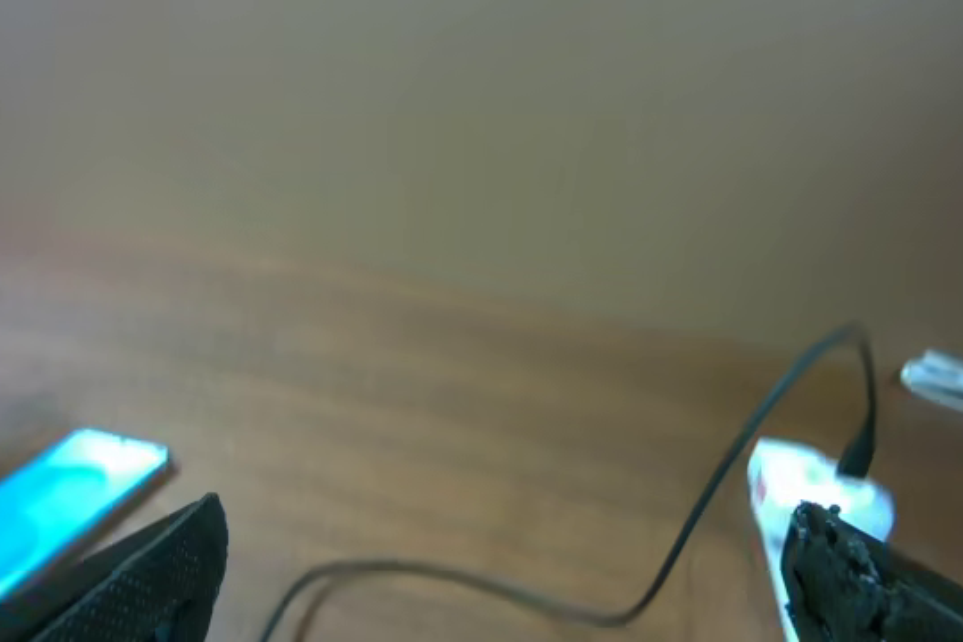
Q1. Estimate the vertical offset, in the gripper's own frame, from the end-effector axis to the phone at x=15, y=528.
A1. Shift 14.6 centimetres down.

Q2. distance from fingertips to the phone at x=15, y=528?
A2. The phone at x=15, y=528 is 32.5 centimetres away.

